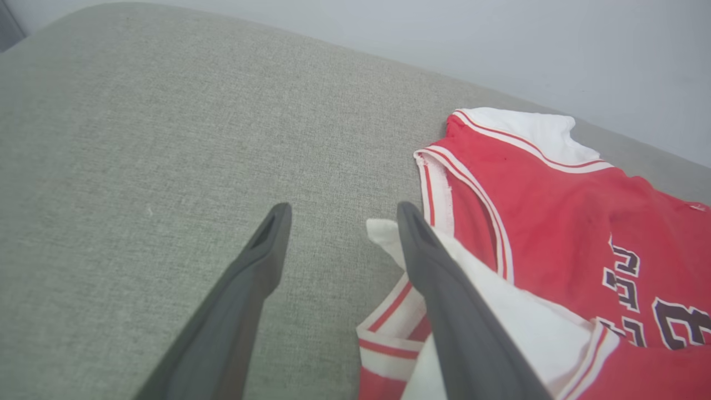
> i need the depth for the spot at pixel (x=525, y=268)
Roughly 0.184 m from the viewpoint.
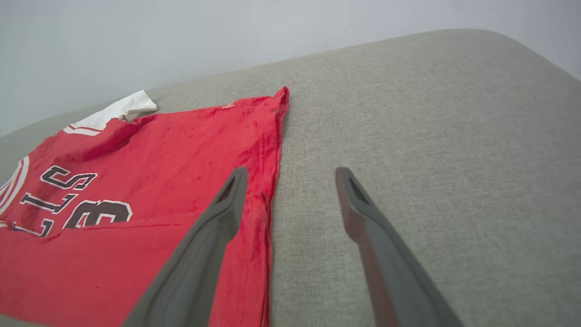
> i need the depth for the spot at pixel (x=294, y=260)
Roughly 0.156 m from the viewpoint.
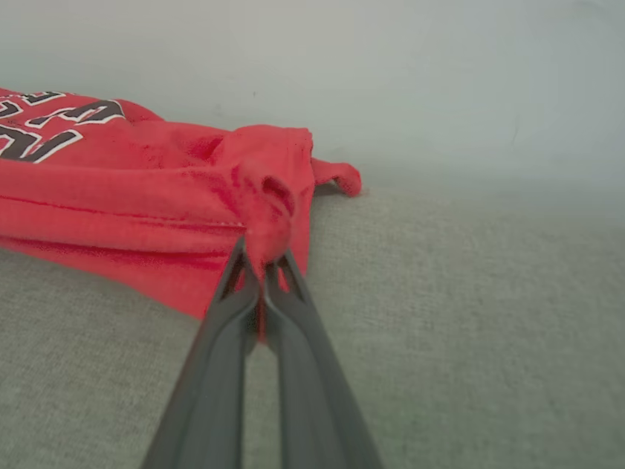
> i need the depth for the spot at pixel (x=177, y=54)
Roughly 0.304 m from the viewpoint.
